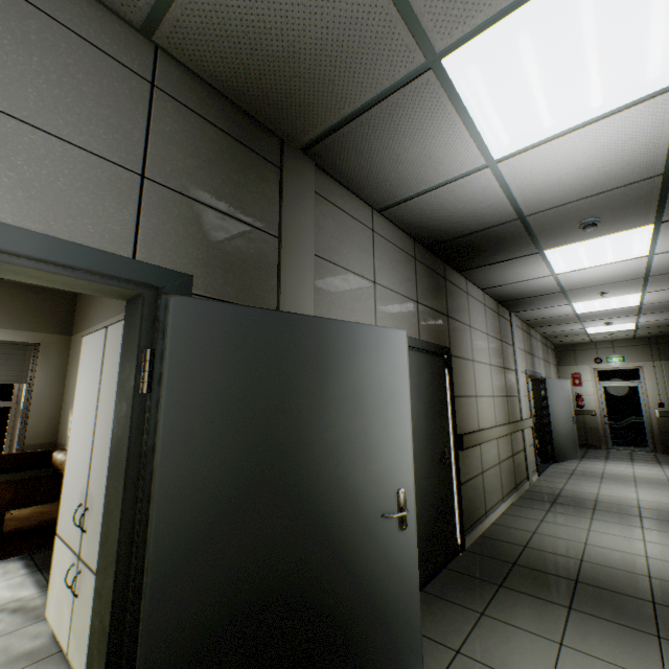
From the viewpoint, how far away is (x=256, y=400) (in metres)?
1.56

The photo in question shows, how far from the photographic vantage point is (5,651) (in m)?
2.19

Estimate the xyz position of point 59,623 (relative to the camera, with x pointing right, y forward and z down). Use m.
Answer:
(-1.78, 2.17, 1.87)

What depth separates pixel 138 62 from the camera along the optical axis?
155cm

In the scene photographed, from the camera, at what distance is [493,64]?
67.7 inches

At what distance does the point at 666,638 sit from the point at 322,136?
4.08m

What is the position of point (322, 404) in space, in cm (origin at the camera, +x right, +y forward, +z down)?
(-6, 177, 37)

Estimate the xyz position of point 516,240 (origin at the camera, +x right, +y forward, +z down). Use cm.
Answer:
(200, 368, -103)

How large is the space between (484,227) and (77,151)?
3.28 metres

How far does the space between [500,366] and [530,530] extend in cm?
250

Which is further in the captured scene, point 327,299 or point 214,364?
point 327,299

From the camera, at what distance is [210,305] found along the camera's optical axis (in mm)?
1512

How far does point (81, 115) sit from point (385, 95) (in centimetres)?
150

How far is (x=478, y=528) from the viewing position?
397cm

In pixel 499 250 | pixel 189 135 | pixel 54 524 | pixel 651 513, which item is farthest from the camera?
pixel 651 513

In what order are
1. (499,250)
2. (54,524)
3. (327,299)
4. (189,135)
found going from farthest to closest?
(499,250) > (54,524) > (327,299) > (189,135)

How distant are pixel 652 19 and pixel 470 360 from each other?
3580 mm

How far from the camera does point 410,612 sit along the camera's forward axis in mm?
1880

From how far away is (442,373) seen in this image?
377cm

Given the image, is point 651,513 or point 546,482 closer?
point 651,513

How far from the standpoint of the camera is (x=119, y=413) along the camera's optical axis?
56.2 inches

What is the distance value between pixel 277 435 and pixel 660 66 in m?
2.72

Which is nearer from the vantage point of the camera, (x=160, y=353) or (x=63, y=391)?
(x=160, y=353)
